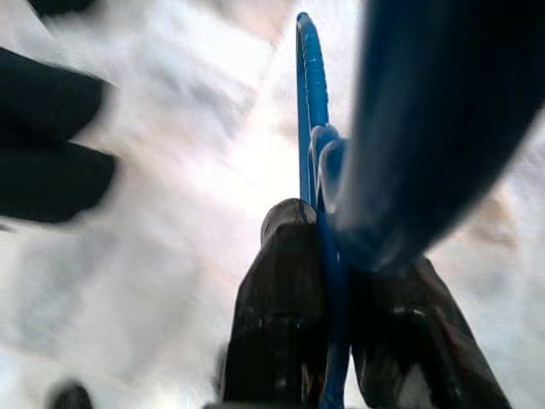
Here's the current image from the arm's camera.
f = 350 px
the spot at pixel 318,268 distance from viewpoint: 0.068 m.
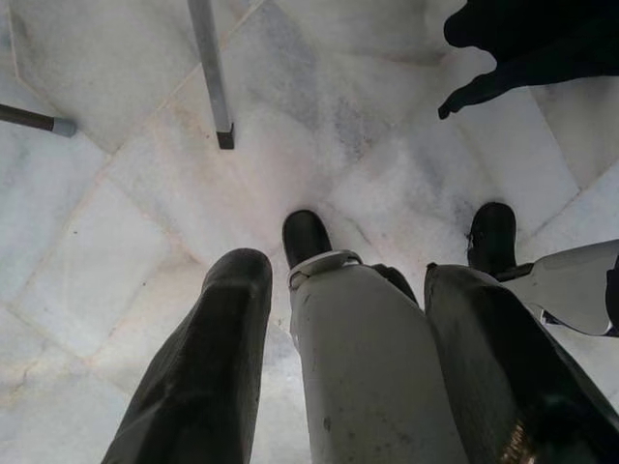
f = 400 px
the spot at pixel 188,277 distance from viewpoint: 0.633 m.
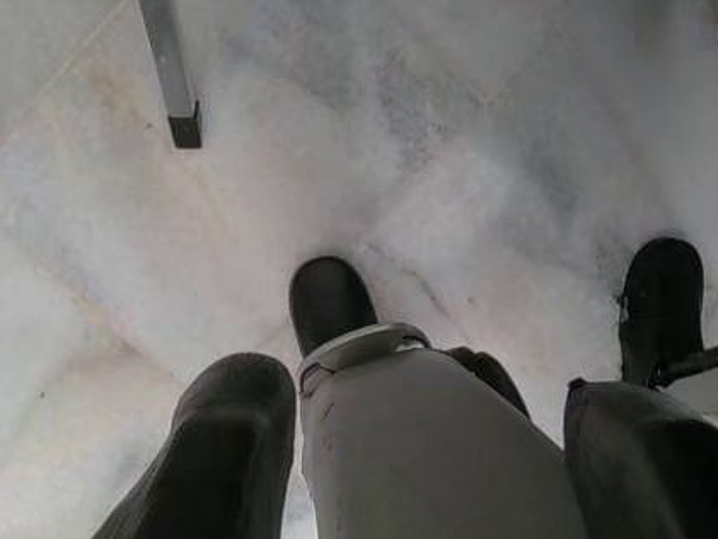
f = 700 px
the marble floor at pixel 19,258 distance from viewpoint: 0.603 m.
